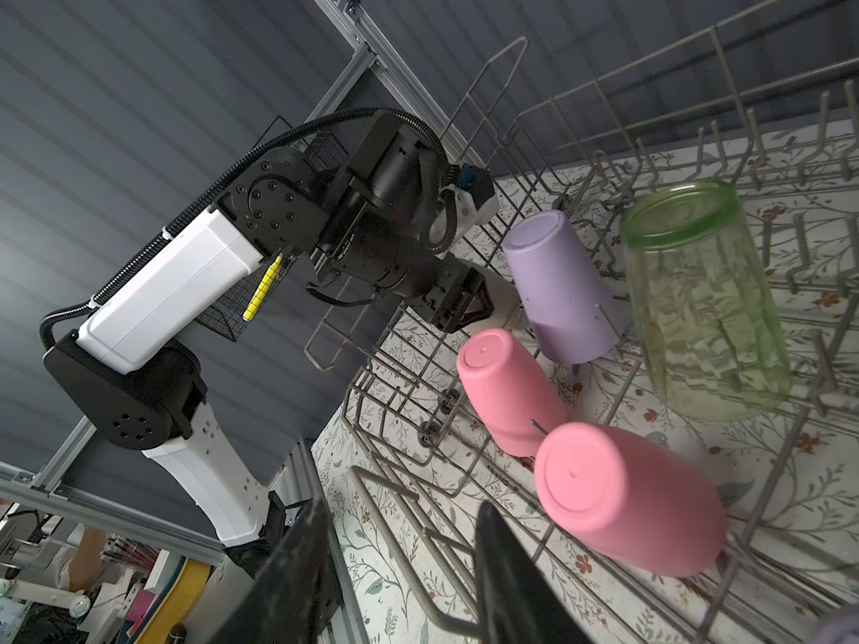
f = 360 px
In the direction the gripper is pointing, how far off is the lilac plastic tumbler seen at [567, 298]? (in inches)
Around 9.2 in forward.
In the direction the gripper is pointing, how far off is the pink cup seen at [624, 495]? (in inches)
Around 2.7 in forward.
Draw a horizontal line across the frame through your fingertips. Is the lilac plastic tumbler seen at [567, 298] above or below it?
The lilac plastic tumbler seen at [567, 298] appears above the fingertips in the frame.
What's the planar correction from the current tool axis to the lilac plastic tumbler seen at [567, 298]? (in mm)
Move the gripper 145 mm to the right and 43 mm down.
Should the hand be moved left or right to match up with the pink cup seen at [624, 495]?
Right!
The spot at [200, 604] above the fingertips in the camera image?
No.
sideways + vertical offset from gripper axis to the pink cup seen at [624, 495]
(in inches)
Aligning the claw with the pink cup seen at [624, 495] in gripper coordinates takes 4.5 in to the right and 3.0 in down.
